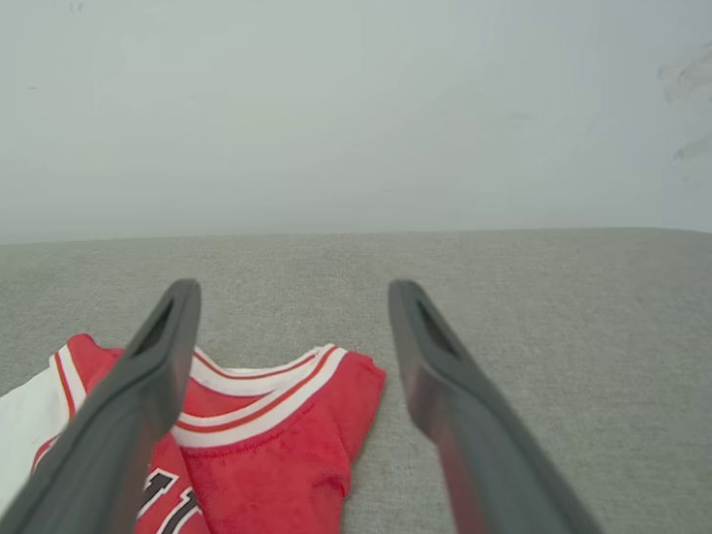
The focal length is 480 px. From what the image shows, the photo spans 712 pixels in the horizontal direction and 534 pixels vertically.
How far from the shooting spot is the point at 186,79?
23.44 inches

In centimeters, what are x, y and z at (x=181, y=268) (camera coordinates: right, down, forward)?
(-16.8, 0.1, 44.0)

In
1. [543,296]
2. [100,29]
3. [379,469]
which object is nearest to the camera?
[379,469]

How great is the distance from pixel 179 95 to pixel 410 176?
329 mm

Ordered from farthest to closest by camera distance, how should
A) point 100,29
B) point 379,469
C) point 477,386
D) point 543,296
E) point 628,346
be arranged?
point 100,29 → point 543,296 → point 628,346 → point 379,469 → point 477,386

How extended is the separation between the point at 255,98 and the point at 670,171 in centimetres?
53.6

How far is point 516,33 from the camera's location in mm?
566

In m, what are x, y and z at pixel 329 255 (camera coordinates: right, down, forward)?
(-0.026, -0.012, 0.454)

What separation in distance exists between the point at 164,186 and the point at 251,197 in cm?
13.3

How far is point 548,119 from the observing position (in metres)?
0.61

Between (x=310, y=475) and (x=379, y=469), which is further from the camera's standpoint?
(x=379, y=469)

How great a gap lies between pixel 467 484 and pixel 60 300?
42.7cm

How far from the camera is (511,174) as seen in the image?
0.65 metres

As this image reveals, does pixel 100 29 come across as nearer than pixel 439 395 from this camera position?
No

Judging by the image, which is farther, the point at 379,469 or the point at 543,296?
the point at 543,296

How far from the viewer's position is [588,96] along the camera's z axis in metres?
0.60

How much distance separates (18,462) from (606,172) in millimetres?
689

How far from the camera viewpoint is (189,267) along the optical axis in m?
0.44

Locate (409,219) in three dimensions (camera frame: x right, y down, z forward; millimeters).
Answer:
(73, -68, 686)

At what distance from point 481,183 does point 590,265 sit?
0.26 metres

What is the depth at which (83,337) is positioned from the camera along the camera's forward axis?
31.8cm

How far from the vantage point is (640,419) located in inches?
11.14

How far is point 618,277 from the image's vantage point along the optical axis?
411 millimetres
